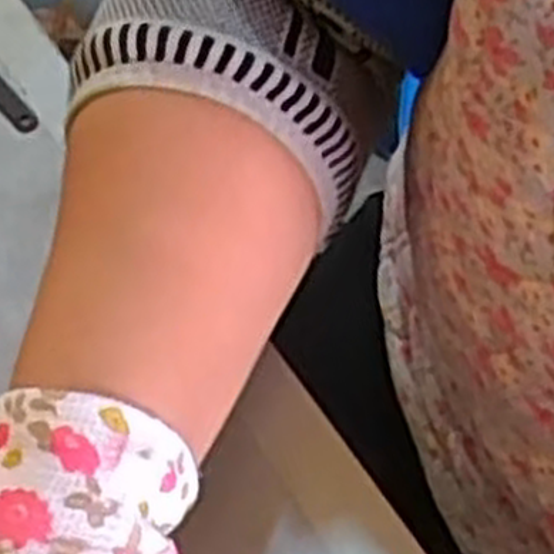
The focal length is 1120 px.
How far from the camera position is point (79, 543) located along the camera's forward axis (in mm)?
253

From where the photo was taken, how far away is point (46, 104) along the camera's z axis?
43.8cm

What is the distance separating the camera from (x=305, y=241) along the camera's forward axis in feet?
1.132

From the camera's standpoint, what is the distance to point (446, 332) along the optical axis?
35.7 centimetres

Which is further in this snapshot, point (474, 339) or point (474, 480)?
point (474, 480)

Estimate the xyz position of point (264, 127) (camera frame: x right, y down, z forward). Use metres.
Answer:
(-0.004, -0.044, 0.326)

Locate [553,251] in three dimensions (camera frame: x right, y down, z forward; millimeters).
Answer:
(70, -6, 280)

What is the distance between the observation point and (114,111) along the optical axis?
32.3 cm

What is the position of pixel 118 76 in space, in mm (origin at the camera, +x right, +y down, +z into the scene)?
(-46, -58, 326)

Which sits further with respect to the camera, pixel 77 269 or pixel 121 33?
pixel 121 33

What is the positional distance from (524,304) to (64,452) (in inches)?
4.95

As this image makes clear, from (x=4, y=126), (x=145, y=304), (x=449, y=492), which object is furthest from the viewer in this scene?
(x=449, y=492)

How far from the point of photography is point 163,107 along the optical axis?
32.1 cm

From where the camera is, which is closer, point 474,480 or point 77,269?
point 77,269

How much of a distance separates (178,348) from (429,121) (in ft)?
0.332

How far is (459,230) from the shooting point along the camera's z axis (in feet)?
1.035

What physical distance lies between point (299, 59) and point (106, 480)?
0.139m

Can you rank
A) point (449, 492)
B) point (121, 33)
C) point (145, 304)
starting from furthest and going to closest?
point (449, 492) > point (121, 33) > point (145, 304)

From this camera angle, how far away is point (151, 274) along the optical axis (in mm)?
295

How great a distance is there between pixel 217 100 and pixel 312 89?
2.8 cm

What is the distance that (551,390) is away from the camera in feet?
1.021

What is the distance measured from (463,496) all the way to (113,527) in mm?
240

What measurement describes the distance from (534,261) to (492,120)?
1.60 inches
